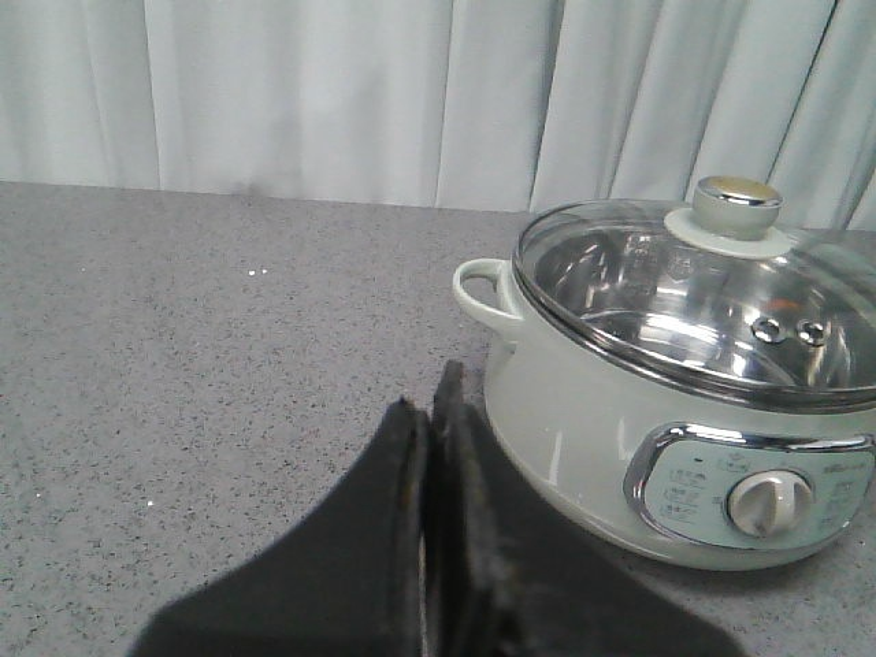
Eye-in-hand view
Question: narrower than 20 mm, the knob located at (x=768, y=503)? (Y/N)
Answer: N

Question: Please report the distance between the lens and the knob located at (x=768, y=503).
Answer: 322 mm

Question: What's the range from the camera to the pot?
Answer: 319 mm

